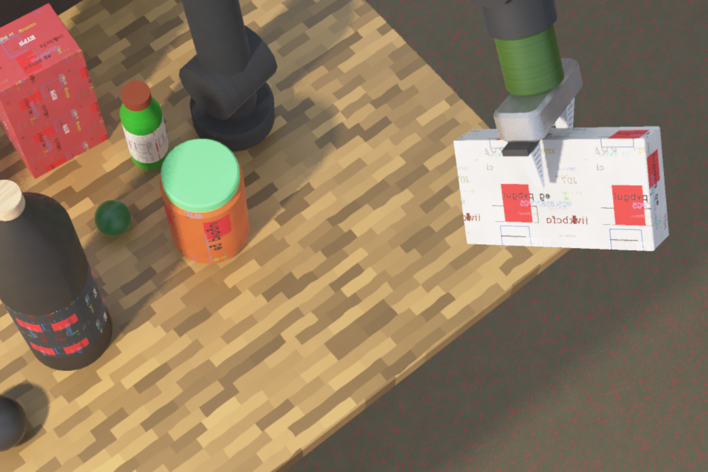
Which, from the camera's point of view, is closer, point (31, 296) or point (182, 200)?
point (31, 296)

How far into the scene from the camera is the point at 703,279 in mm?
2188

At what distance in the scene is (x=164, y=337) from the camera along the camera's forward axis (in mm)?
1312

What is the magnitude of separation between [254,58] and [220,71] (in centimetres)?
4.2

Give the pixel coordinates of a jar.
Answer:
(205, 200)

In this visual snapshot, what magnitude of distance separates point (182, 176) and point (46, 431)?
0.294 m

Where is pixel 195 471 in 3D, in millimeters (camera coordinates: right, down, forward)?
(-158, 235, 1252)

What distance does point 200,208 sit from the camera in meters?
1.229

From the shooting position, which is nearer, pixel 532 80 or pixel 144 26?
pixel 532 80

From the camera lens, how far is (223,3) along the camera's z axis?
1212 millimetres

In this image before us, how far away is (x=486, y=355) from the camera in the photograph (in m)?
2.118

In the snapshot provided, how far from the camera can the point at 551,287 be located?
7.134 feet

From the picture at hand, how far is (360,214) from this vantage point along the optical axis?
1.378 metres

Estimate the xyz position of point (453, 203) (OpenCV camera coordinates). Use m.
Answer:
(0.110, -0.036, 1.388)

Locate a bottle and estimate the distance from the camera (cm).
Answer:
(143, 125), 131.3 cm

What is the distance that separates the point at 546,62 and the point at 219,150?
0.413 metres

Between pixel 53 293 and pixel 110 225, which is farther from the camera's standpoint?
pixel 110 225

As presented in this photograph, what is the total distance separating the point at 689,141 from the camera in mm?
2306

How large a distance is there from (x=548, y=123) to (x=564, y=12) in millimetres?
1525
